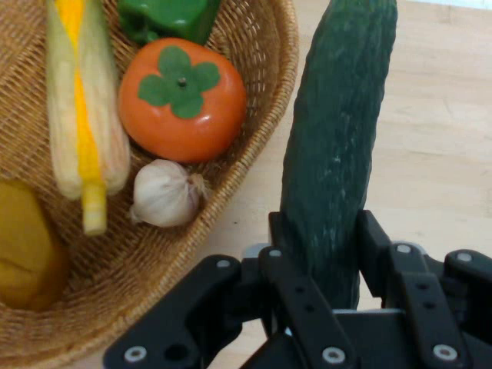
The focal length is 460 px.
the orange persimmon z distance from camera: 12.1 inches
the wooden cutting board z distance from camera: 15.2 inches
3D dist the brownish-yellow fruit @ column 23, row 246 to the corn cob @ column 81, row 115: 3.7 inches
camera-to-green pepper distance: 13.0 inches
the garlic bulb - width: 1.8 inches
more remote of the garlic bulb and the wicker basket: the wicker basket
